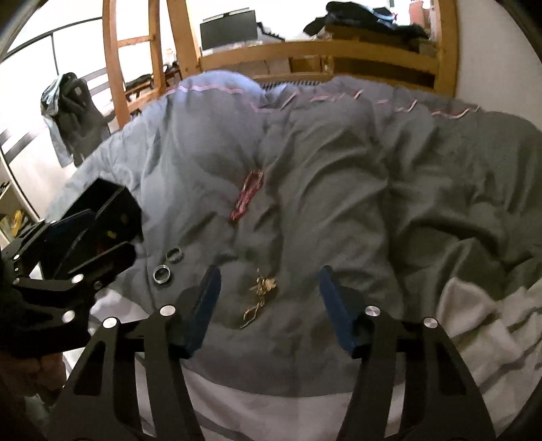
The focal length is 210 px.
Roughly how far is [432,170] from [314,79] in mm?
624

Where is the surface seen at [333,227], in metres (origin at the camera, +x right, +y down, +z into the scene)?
(0.046, 0.005, 0.151)

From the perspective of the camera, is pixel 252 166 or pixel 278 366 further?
pixel 252 166

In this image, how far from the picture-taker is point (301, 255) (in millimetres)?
165

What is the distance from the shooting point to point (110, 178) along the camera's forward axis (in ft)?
1.05

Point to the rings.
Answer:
(162, 274)

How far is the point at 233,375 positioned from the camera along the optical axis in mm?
127

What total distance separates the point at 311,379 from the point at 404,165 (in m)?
0.27

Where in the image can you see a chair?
(71, 112)

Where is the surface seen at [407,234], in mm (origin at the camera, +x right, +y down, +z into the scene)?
(123, 13, 161)

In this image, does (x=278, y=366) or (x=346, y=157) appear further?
(x=346, y=157)

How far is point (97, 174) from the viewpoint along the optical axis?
315 millimetres

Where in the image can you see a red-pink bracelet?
(247, 195)

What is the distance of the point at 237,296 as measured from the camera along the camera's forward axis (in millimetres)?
177

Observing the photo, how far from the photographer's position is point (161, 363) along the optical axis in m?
0.05

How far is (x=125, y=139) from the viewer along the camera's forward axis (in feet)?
1.19

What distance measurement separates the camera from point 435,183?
184mm

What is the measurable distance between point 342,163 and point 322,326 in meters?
0.14

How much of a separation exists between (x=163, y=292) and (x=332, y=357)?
0.16 metres

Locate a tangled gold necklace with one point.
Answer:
(259, 295)

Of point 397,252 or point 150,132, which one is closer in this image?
point 397,252
